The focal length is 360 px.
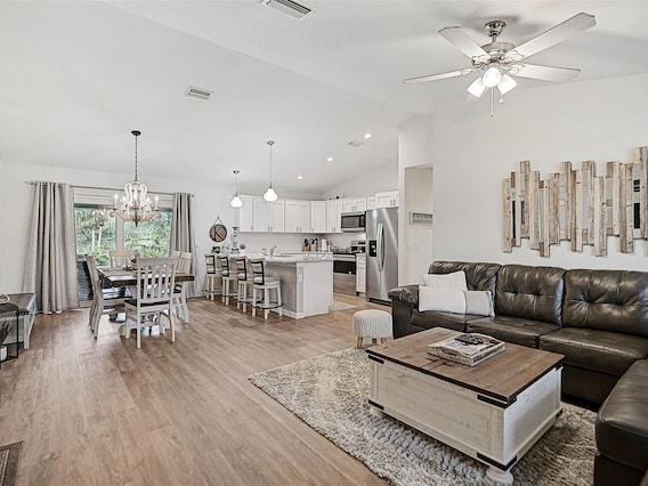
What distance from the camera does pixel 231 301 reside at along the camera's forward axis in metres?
6.94

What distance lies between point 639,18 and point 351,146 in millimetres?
4608

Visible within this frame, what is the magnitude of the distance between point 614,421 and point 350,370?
206 cm

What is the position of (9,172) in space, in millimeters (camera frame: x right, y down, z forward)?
(-5112, -1141, 5695)

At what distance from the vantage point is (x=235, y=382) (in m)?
3.09

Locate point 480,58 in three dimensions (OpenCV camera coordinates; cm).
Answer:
(117, -138, 271)

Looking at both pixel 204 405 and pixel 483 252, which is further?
pixel 483 252

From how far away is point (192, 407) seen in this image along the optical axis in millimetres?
2648

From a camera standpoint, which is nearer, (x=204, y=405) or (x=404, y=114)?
(x=204, y=405)

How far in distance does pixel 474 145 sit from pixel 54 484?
4864mm

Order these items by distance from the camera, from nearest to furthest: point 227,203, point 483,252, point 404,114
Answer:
point 483,252
point 404,114
point 227,203

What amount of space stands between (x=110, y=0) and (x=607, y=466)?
13.9 feet

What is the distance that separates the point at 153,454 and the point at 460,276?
3197 mm

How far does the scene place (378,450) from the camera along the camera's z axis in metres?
2.11

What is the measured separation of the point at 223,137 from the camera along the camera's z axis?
18.7 ft

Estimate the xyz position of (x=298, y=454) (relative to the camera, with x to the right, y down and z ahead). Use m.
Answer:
(-0.15, 1.24, 2.09)

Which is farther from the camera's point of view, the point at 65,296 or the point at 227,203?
the point at 227,203

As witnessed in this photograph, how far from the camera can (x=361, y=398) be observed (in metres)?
2.76

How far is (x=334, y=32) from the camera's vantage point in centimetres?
303

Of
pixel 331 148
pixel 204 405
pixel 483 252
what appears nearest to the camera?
pixel 204 405

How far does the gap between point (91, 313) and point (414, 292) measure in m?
4.19

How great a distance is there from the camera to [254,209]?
27.0 ft

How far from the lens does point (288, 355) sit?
12.4 feet
